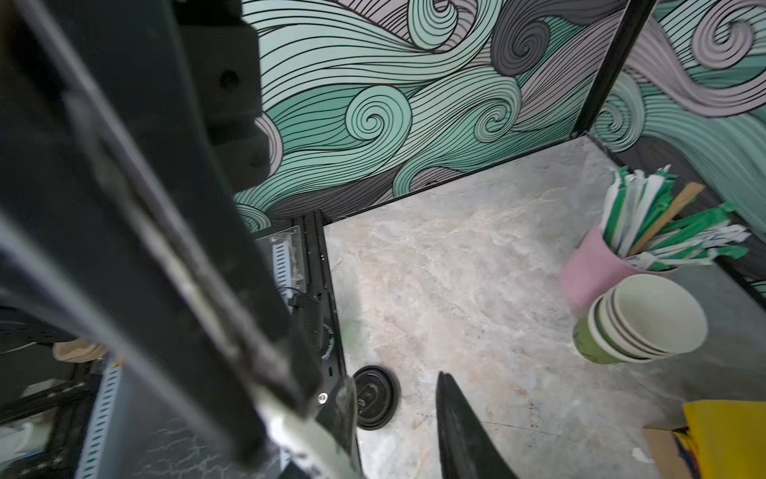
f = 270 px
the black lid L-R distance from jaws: 0.026m to the left.
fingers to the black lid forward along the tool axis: 0.247m.
